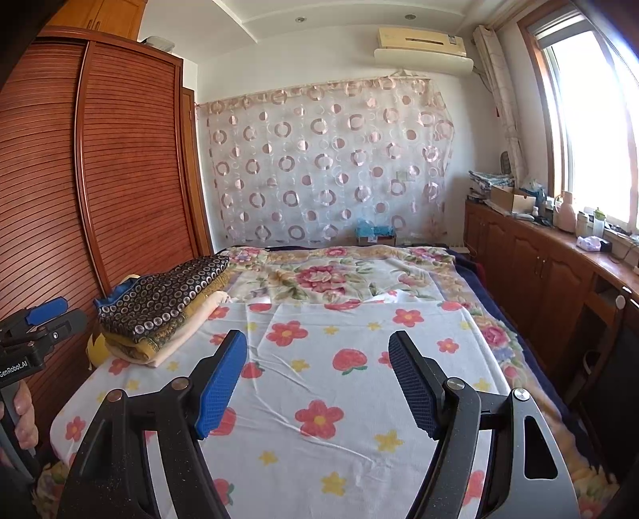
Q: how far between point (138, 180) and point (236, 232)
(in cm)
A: 143 centimeters
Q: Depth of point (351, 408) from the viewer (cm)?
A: 25 centimeters
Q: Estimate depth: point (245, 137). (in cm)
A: 192 centimeters
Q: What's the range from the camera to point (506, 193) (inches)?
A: 49 inches
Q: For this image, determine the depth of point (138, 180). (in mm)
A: 882 millimeters
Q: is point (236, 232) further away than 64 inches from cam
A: Yes
